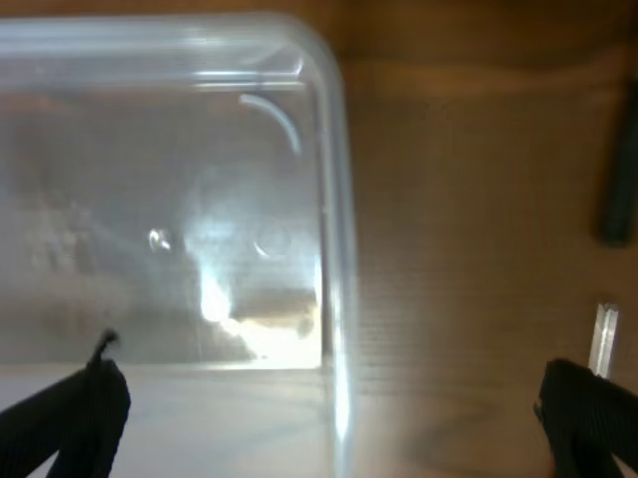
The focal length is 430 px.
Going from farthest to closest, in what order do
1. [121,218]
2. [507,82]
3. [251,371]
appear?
[251,371] > [121,218] > [507,82]

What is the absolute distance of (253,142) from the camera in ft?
0.717

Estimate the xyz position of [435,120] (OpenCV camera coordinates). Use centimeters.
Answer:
(5.7, -5.9, 21.1)

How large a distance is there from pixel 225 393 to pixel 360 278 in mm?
112

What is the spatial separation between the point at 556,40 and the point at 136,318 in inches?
10.37

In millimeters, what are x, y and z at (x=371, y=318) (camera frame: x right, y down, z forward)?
(30, 45, 245)

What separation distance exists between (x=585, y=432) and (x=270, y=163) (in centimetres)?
17.8

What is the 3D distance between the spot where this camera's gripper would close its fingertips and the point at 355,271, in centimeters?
14.4

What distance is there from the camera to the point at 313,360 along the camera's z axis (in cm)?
25.5

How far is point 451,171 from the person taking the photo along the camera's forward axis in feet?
0.715

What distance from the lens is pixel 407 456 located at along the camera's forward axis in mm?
273

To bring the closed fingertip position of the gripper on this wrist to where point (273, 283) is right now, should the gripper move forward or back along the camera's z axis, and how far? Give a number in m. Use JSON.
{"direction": "forward", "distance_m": 0.147}

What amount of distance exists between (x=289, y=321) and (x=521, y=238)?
0.136 meters

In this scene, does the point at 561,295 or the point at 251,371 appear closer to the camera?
the point at 561,295

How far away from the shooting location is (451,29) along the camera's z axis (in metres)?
0.198

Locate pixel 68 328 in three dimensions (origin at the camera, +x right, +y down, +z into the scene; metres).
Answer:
(-0.148, 0.053, 0.257)

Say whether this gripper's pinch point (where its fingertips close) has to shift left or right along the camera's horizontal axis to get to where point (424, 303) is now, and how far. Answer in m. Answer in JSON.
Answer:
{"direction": "right", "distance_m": 0.057}

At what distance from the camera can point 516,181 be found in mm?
217

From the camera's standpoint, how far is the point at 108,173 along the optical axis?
0.227 metres

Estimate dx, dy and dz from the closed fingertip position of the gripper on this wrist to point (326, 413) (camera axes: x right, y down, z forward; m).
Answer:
(0.002, 0.074, 0.171)

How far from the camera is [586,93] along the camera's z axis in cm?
20.3

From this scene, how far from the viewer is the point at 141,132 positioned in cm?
22.0

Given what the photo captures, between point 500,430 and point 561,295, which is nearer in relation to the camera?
point 561,295

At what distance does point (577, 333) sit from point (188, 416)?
238mm

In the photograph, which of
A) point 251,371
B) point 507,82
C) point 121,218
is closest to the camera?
point 507,82

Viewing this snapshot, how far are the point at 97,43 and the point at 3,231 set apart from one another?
0.385ft
